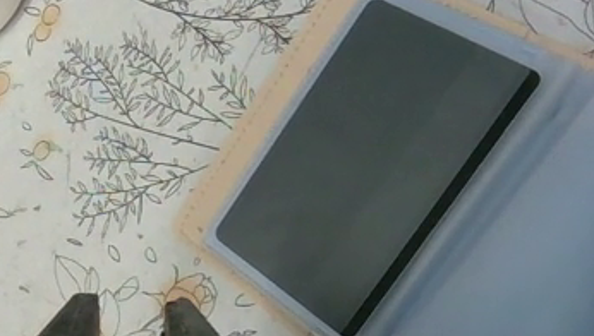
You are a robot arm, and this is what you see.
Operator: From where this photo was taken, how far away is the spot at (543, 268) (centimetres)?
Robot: 19.2 centimetres
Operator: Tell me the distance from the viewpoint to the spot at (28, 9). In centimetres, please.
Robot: 30.3 centimetres
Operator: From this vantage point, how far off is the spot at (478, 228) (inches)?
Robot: 8.0 inches
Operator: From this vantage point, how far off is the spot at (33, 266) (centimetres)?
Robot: 26.6 centimetres
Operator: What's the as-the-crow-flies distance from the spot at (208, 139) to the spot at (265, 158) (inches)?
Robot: 1.2 inches
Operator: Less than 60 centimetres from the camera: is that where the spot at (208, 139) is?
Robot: yep
